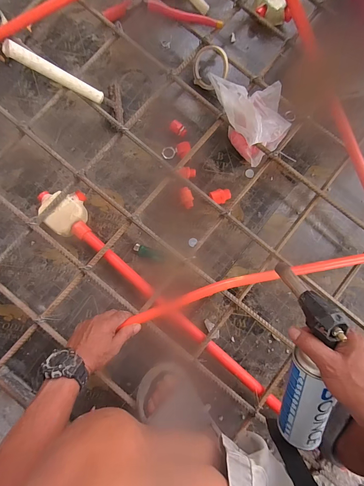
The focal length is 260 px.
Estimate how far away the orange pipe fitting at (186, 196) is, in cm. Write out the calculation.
Opposite edges: (182, 187), (190, 208)
Physical span ≈ 5.5 cm
Apparent span = √((190 - 182)² + (208 - 187)²) = 22 px
Distance = focal length · physical span / apparent span = 260 · 5.5 / 22 = 65.0 cm
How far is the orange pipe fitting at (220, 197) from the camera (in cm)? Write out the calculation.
Opposite edges: (209, 196), (231, 196)
Physical span ≈ 5.5 cm
Apparent span = 231 - 209 = 22 px
Distance = focal length · physical span / apparent span = 260 · 5.5 / 22 = 65.0 cm
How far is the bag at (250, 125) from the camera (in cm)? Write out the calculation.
Opposite edges: (225, 79), (255, 167)
Physical span ≈ 21.8 cm
Apparent span = √((255 - 225)² + (167 - 79)²) = 93 px
Distance = focal length · physical span / apparent span = 260 · 21.8 / 93 = 60.9 cm
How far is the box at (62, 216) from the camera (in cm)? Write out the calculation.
Opposite edges: (38, 213), (87, 213)
Physical span ≈ 11.5 cm
Apparent span = 87 - 38 = 49 px
Distance = focal length · physical span / apparent span = 260 · 11.5 / 49 = 61.0 cm
